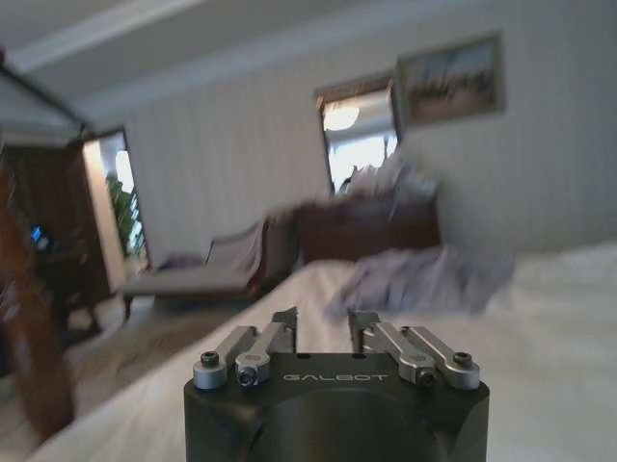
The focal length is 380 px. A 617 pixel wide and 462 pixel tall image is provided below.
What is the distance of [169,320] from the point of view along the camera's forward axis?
3523 millimetres

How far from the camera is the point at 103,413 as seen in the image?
27.51 inches

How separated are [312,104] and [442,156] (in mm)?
1280

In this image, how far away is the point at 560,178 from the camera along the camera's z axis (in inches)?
116.00

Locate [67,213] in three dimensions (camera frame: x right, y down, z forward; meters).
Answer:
(-2.829, -0.250, 4.496)

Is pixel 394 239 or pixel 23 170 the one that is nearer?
pixel 394 239

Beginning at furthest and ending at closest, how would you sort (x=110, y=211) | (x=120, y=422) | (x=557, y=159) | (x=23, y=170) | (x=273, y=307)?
(x=110, y=211)
(x=23, y=170)
(x=557, y=159)
(x=273, y=307)
(x=120, y=422)

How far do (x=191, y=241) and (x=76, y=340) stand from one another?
149.2 centimetres

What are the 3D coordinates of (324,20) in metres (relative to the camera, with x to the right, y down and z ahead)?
(0.185, -1.924, 3.375)

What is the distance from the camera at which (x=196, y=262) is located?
409.6 cm

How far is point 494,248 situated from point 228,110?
2.834 m

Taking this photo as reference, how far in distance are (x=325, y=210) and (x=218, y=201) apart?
142.7 cm

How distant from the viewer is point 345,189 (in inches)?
132.25

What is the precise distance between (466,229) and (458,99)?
3.587 ft

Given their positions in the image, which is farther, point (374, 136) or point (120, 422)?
point (374, 136)

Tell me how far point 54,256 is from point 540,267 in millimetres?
3369

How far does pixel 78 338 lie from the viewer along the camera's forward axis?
10.545 ft

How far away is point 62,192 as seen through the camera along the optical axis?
14.643ft

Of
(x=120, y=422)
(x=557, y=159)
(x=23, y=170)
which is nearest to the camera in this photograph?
(x=120, y=422)

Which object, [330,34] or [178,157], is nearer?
[330,34]

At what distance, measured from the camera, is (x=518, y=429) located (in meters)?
0.480

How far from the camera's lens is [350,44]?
3356 mm

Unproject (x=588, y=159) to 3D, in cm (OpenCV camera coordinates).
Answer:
(218.1, -57.4, 286.5)
